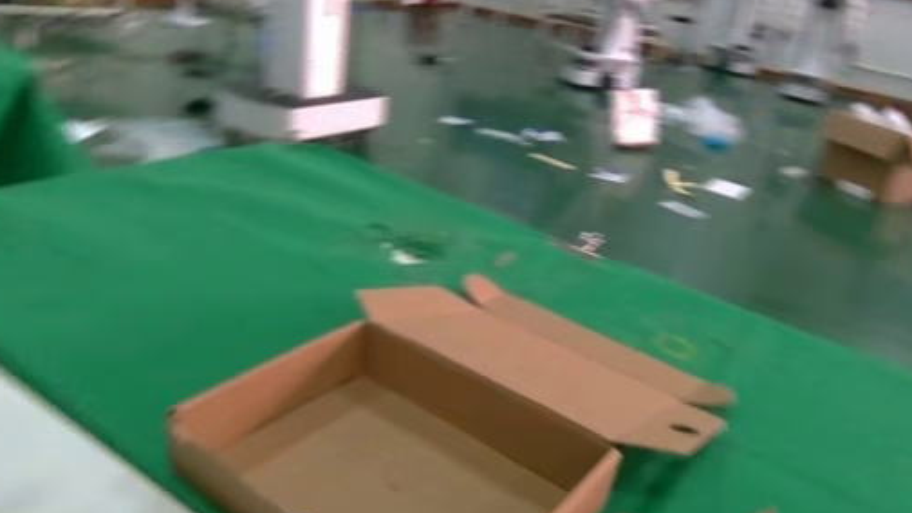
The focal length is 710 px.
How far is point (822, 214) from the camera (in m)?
3.83
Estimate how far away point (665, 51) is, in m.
6.80
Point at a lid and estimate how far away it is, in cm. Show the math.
Position in the image: (625, 410)
Edge pixels: (365, 291), (702, 445)
Span in pixels = √((702 - 365)² + (445 - 291)²) = 371 px
True span ≈ 32.1 cm
Depth = focal length × true span / span in pixels = 710 × 32.1 / 371 = 61.4 cm
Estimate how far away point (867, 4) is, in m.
6.04
